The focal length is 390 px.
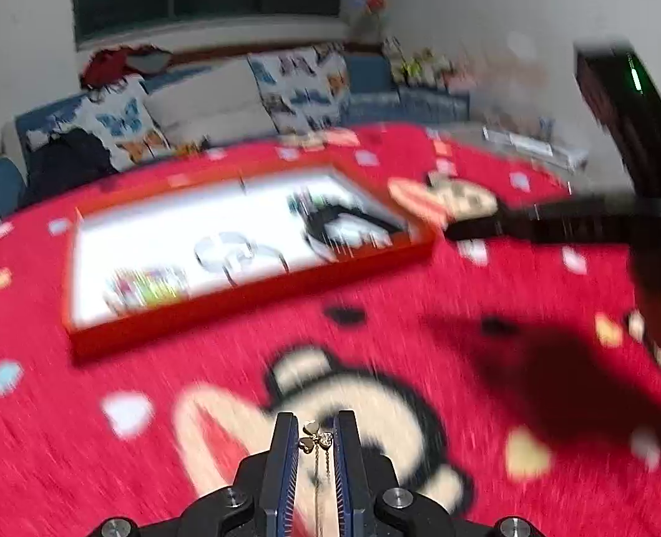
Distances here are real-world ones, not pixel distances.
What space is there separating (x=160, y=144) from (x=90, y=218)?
1409mm

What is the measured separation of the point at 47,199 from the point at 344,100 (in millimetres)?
1637

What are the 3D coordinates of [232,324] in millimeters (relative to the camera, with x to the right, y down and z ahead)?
(-68, 38, 261)

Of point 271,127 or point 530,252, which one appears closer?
point 530,252

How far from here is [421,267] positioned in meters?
0.327

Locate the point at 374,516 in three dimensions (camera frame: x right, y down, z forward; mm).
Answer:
(10, 52, 69)

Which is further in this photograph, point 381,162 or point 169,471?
point 381,162

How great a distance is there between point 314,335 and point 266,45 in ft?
8.116

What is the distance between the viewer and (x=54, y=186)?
1.156 metres

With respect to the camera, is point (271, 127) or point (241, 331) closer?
point (241, 331)

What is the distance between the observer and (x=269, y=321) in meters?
0.265

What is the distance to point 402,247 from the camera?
31.5 cm

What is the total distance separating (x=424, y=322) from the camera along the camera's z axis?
0.892ft

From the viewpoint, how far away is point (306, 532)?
0.149 metres

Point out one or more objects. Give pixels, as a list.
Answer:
- clover pendant (316, 441)

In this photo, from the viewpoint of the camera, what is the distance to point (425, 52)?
2.269m

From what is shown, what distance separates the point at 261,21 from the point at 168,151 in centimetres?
142.9

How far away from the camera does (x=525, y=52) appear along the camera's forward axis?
174.8 centimetres
